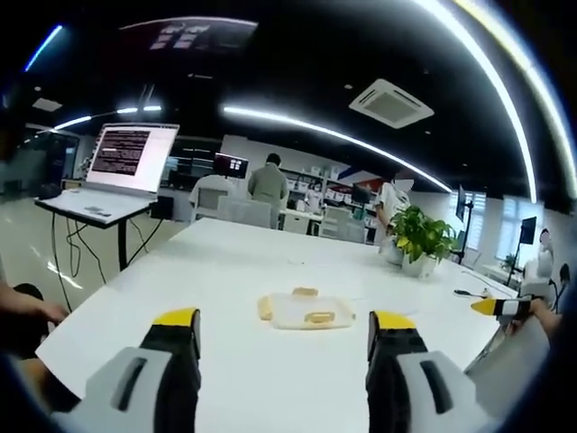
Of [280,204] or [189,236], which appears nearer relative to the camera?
[189,236]

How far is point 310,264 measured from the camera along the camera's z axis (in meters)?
0.70

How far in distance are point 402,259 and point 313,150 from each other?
16.795 ft

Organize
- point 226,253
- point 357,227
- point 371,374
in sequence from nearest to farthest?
point 371,374 < point 226,253 < point 357,227

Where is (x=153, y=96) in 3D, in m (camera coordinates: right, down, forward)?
(-3.066, -2.940, 2.853)

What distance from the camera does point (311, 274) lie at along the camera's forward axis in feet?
1.96

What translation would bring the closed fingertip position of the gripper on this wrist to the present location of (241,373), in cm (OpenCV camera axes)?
(-5.5, 14.1, 6.0)

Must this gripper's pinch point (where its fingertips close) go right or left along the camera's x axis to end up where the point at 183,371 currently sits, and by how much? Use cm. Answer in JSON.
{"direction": "left", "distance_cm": 4.1}

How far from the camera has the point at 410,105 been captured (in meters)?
1.83

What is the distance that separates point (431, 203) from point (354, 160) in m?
2.98

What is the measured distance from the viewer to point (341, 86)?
2178 mm

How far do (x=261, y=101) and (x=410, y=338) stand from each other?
4.02 meters

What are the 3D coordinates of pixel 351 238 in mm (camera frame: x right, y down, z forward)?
(1018, 230, 2853)

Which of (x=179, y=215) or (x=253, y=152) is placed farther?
(x=253, y=152)

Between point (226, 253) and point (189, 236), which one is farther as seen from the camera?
point (189, 236)

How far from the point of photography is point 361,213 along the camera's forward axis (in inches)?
168.59

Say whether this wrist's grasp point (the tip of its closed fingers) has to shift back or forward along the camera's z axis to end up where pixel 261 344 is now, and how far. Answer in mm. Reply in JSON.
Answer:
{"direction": "forward", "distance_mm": 127}

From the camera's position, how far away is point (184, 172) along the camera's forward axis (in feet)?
14.86

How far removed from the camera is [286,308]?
362 millimetres

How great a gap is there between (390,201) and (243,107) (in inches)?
141.23

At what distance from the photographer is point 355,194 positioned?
430.9 centimetres

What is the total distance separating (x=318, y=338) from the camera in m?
0.29

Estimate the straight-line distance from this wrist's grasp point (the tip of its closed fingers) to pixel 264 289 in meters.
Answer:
0.34

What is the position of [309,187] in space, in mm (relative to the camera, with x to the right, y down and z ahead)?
(694, -1073, 5488)

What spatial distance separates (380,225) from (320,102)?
2463mm

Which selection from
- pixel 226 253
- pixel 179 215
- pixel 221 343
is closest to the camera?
pixel 221 343

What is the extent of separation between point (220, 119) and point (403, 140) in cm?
457.5
